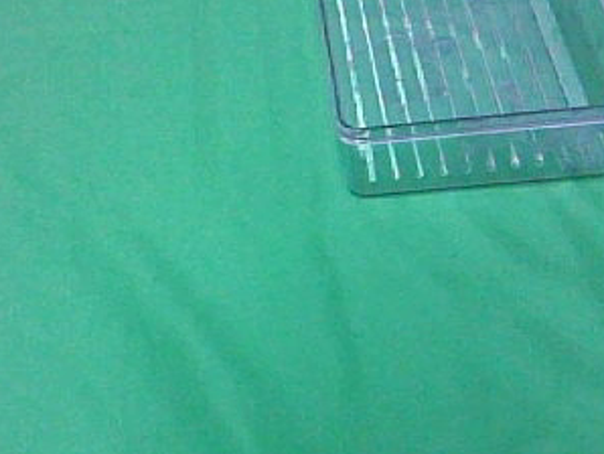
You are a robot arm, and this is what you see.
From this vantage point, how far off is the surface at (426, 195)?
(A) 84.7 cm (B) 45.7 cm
B
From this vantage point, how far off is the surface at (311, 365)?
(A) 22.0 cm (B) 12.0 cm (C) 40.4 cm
C
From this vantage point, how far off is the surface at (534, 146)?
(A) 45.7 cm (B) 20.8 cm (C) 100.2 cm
A
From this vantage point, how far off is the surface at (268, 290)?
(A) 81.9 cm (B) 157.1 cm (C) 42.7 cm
C
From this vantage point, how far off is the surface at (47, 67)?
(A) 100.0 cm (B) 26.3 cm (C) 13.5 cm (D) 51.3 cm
D
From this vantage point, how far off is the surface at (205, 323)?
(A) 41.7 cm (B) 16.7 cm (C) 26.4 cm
A
